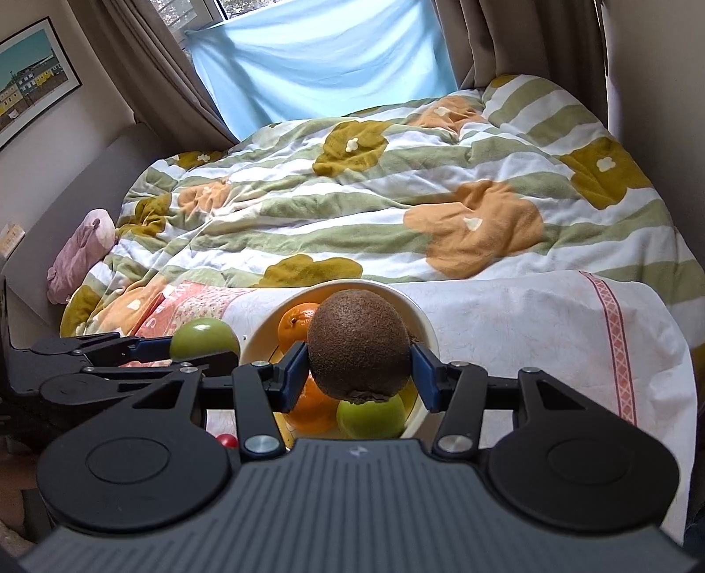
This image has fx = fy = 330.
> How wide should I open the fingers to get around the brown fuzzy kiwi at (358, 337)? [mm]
42 mm.
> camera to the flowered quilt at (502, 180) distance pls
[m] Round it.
0.65 m.
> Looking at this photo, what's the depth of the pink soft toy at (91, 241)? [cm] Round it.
90 cm.
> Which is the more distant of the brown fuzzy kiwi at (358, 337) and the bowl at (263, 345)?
The bowl.
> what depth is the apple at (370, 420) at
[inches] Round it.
8 in.
